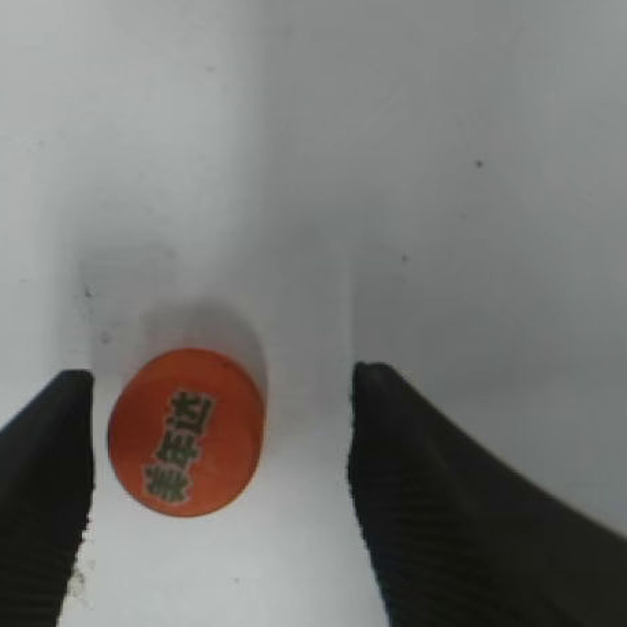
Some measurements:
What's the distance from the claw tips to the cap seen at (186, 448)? about 0.3 inches
